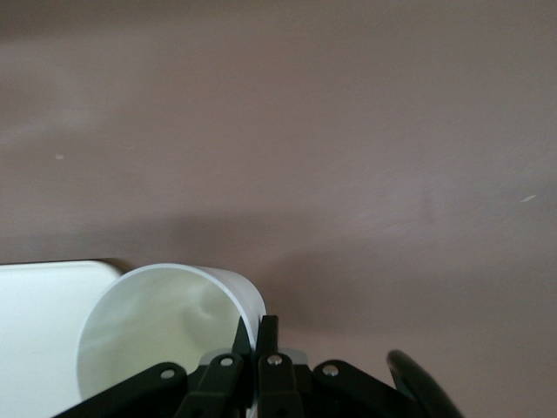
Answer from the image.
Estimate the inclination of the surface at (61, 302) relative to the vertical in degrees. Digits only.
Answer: 89
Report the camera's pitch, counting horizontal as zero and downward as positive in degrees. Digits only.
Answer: 85
